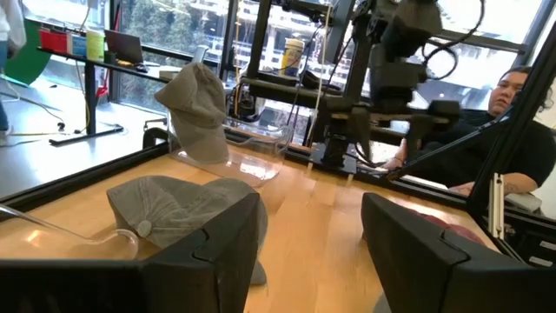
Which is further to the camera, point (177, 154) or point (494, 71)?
point (494, 71)

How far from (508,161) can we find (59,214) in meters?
0.86

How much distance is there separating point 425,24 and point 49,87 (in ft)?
15.65

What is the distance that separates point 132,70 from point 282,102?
4.842 feet

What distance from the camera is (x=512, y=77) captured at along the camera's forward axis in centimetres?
131.4

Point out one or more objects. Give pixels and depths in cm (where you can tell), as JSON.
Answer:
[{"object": "person", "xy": [512, 96]}, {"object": "cap", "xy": [195, 99], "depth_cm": 57.9}]

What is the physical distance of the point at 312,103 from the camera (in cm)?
115.2

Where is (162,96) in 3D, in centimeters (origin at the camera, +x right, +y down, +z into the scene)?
(-23.1, -12.3, 55.1)

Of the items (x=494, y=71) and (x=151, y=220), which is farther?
(x=494, y=71)

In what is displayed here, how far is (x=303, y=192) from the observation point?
596 mm

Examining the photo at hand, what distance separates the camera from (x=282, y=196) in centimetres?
55.5

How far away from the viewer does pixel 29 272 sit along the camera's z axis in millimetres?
37

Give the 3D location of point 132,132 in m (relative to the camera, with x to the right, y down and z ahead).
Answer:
(-1.612, -0.291, 3.048)

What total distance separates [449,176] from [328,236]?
3.259 feet

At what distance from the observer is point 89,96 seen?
8.664ft

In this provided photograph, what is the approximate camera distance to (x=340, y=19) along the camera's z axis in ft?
3.87

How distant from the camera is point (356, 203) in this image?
0.60 meters

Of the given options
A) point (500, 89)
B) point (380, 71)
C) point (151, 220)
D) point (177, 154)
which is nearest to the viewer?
point (151, 220)
